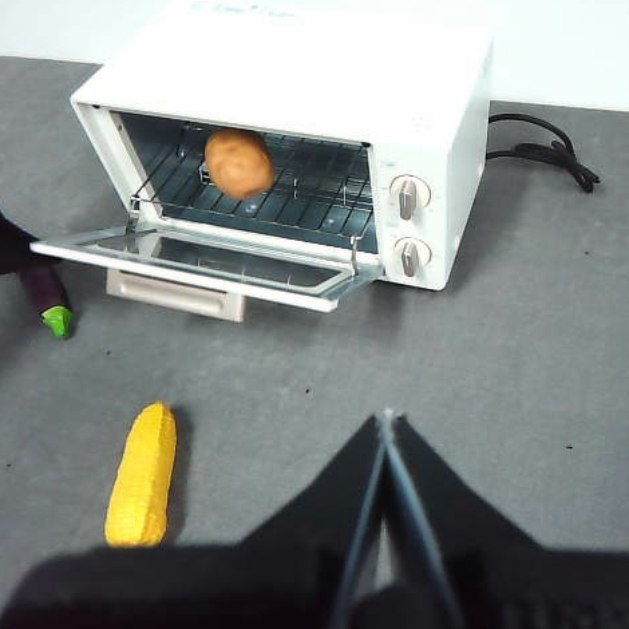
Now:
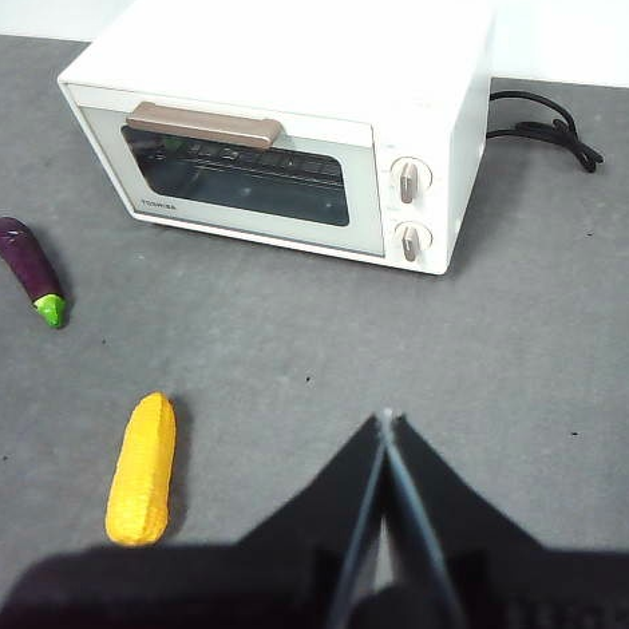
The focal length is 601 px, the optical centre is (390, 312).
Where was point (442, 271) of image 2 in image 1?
[440, 286]
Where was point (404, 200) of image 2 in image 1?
[403, 216]
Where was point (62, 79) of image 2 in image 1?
[75, 99]
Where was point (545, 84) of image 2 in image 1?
[544, 108]
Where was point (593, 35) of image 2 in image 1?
[591, 60]
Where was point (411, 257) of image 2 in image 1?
[410, 272]
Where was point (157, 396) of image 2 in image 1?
[158, 406]
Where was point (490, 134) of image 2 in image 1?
[489, 155]
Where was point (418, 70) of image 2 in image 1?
[417, 91]
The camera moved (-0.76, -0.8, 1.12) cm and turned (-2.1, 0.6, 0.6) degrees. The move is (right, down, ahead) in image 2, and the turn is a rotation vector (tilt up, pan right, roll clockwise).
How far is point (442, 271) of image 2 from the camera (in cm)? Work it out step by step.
In image 1: (440, 286)
Lens distortion: small
Corrected for the turn = (440, 286) rotated by (2.1, -0.6, -0.6) degrees = (433, 263)
Shift in x = 433 − 442 = -9 px, too small to triangulate
Depth by eye ≈ 60.9 cm
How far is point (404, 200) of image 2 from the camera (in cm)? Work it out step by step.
In image 1: (403, 216)
Lens distortion: small
Corrected for the turn = (403, 216) rotated by (2.1, -0.6, -0.6) degrees = (396, 193)
Shift in x = 396 − 404 = -8 px, too small to triangulate
Depth by eye ≈ 51.9 cm
